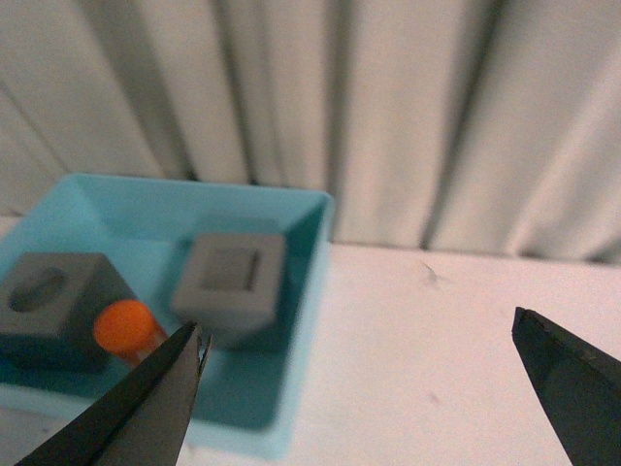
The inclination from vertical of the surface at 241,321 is 0°.
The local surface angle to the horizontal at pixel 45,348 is 89°.
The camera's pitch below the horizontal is 47°.
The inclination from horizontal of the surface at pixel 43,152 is 86°.
